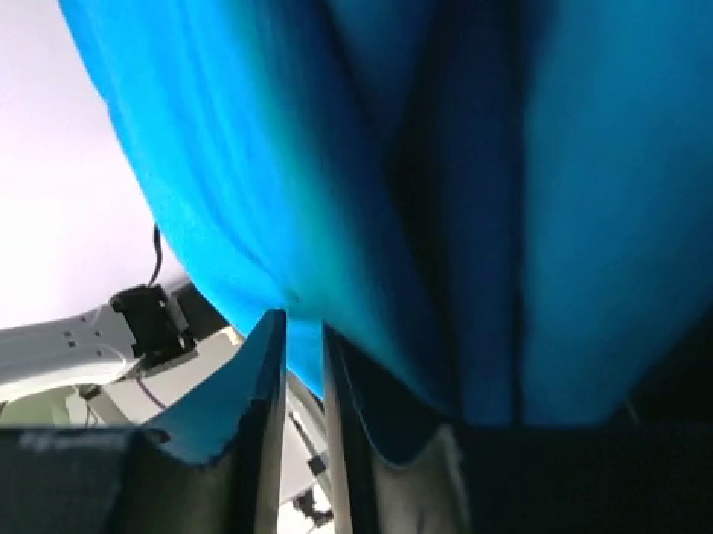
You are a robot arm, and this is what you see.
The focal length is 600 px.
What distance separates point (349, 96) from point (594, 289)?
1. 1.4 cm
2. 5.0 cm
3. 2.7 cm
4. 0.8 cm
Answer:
2. 5.0 cm
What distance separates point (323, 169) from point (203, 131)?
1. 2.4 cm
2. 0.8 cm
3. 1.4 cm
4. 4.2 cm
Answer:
4. 4.2 cm
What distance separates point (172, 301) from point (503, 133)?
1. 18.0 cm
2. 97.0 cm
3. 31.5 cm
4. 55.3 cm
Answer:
4. 55.3 cm
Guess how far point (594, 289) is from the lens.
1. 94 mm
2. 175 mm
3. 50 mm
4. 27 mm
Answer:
1. 94 mm
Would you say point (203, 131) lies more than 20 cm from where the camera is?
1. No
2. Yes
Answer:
1. No
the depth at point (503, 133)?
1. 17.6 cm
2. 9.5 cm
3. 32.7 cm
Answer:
2. 9.5 cm
